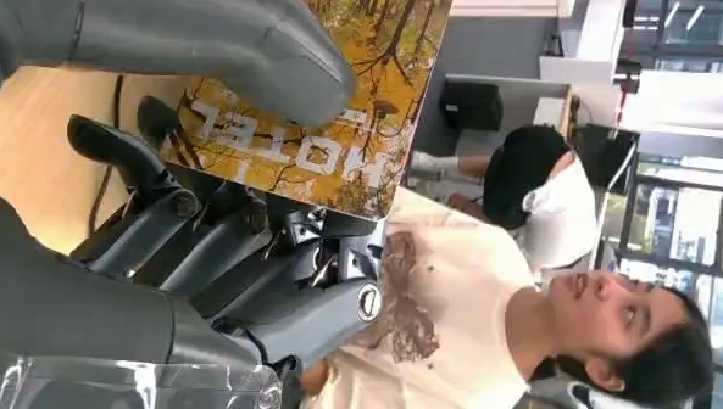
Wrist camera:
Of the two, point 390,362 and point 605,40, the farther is point 605,40.
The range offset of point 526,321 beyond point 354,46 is 30.5 inches.
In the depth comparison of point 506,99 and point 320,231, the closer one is point 320,231.
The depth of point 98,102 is 15.0 inches.
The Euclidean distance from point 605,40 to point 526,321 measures 181.9 inches.
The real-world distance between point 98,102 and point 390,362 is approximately 27.1 inches.
